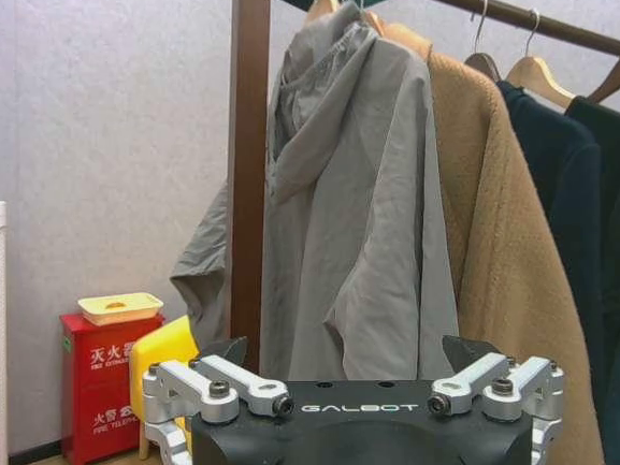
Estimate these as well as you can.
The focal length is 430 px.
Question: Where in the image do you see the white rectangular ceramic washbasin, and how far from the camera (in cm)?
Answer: I can't spot any white rectangular ceramic washbasin.

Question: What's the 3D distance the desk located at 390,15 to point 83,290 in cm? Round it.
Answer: I don't see a desk.

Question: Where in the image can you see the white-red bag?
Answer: I don't see any white-red bag in this image.

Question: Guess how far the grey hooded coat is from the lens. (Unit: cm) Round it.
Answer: About 38 centimeters from the camera.

